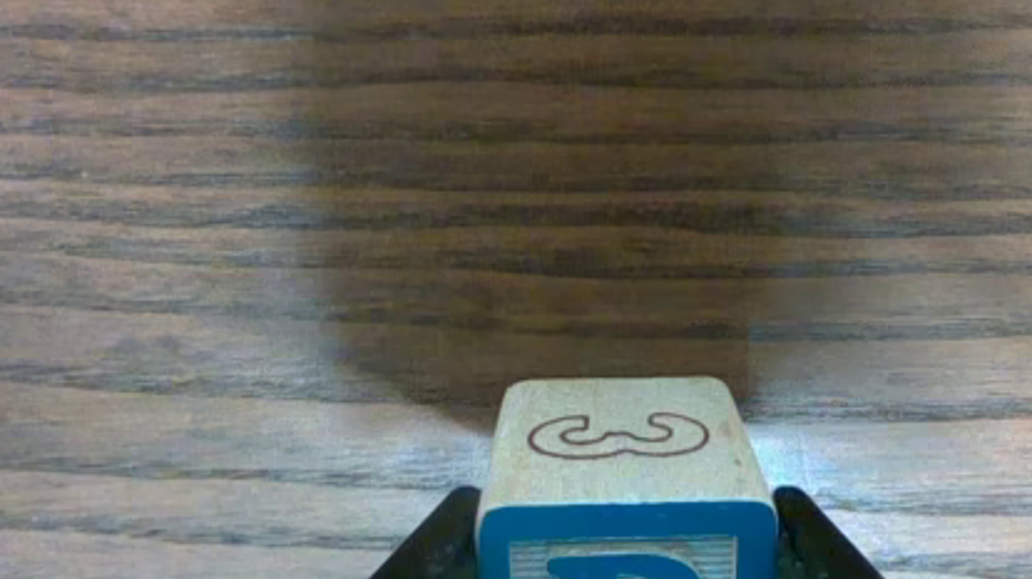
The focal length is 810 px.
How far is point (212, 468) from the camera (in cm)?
10.9
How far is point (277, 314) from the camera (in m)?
0.104
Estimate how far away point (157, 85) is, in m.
0.096
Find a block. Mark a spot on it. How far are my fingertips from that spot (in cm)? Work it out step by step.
Where the fingertips would meet: pixel (606, 534), depth ≈ 9.5 cm
Block: pixel (627, 510), depth ≈ 7.9 cm
Ahead = object depth − fingertip depth = 7.9 − 9.5 = -1.6 cm
Right of the fingertips ≈ 0.2 cm
Down from the fingertips ≈ -0.8 cm
Straight-line distance = √(ahead² + right² + down²) = √((-1.6)² + 0.2² + (-0.8)²) = 1.8 cm
